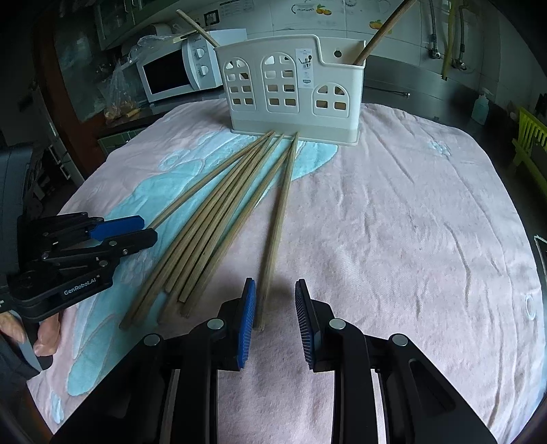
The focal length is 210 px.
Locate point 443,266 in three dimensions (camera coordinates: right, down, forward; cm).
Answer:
(13.8, 2.8, 12.7)

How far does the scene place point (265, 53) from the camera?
0.600 feet

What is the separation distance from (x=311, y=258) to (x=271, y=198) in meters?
0.074

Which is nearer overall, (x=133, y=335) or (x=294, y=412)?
(x=294, y=412)

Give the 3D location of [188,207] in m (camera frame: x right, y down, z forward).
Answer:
(-0.085, -0.025, 0.201)

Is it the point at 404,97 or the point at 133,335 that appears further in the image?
the point at 404,97

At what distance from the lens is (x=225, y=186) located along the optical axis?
8.25 inches

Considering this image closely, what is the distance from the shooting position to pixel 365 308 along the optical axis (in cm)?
12.1

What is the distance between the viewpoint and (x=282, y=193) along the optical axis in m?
0.193

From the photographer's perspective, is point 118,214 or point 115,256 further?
point 118,214

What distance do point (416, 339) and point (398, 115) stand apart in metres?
0.396

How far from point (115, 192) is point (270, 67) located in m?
0.276

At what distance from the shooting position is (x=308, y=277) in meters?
0.141

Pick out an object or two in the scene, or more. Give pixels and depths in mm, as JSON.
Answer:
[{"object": "holder", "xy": [293, 89], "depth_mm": 211}]

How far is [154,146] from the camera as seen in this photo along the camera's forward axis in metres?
0.324

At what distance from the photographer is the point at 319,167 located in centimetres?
21.9

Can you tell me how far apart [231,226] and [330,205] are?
8.8 centimetres

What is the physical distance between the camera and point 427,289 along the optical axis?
4.70 inches
